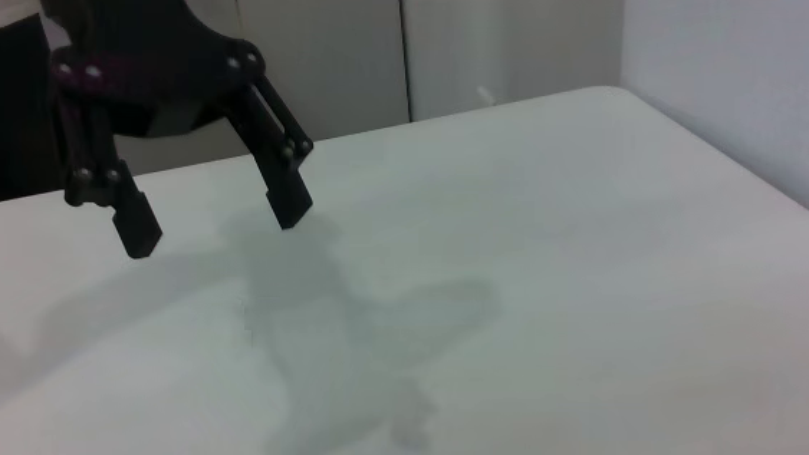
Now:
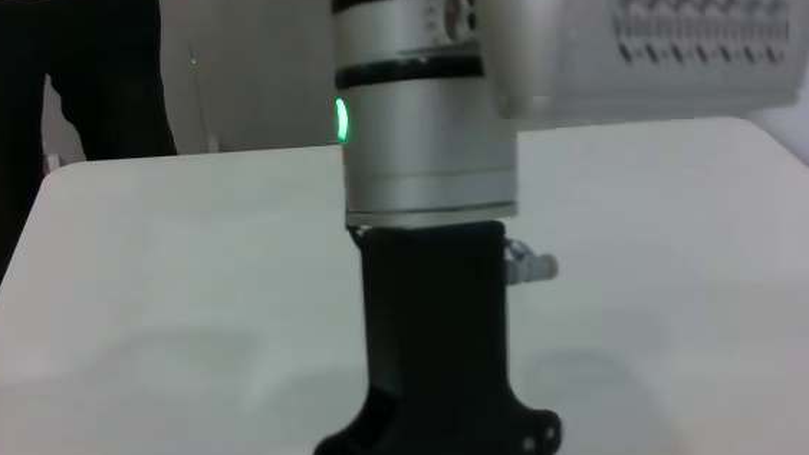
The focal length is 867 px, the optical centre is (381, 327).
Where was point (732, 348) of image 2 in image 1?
[621, 288]
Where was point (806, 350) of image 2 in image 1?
[687, 281]
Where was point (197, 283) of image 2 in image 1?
[120, 299]
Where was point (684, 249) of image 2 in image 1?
[572, 208]
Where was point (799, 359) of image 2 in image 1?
[681, 289]
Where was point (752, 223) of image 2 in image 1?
[630, 177]
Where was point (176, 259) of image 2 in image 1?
[97, 280]
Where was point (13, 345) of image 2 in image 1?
out of view
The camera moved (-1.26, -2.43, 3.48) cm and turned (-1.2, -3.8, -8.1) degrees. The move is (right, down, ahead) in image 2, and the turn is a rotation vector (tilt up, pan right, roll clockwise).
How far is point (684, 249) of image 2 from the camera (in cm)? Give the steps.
In image 1: (572, 208)
Lens distortion: small
Corrected for the turn = (572, 208) rotated by (1.2, 3.8, 8.1) degrees = (650, 220)
Parallax in x = 650 - 684 = -34 px
Pixels from centre = 650 - 381 = 269 px
Depth = (focal length * move right - pixels from centre * move ahead) / parallax = (867 * (-1.26) - 269 * 3.48) / (-34) = (-1092.42 - 936.12) / (-34) = -2028.54 / (-34) = 59.7 cm
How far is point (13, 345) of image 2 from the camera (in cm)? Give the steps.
In image 1: out of view, so can't triangulate
Depth by eye ~ 51.9 cm
